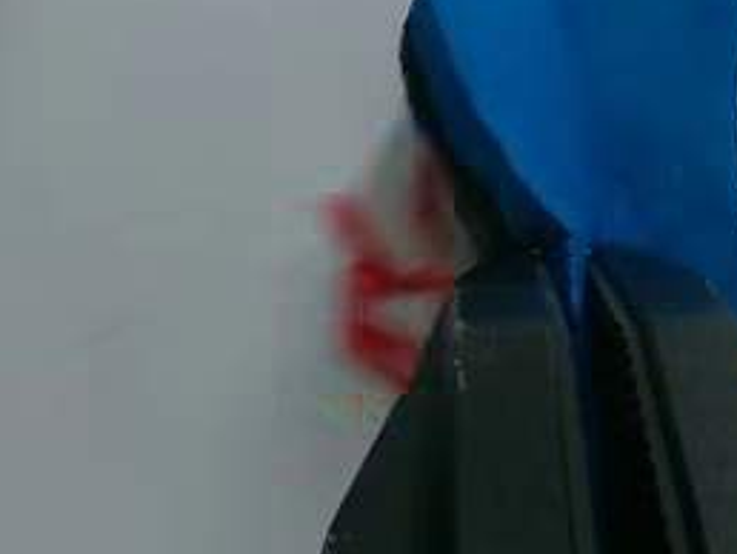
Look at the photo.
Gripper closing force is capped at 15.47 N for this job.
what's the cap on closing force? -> 15.47 N
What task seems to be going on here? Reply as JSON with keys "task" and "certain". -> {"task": "unclear, possibly handling a blurry red and white item near the gripper", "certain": false}
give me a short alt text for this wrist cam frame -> Blurry red-and-white item beside dark gripper
What distance is there between pixel (104, 332) and the point at (378, 286)? No need to be exact. -> 4 cm
What distance is pixel (335, 258) from the camera at? No need to be exact. -> 13 cm
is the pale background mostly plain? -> Yes, it's mostly a plain grey-white area.
how far away is the point at (378, 286) from the camera in this shot
No need to be exact. -> 13 cm
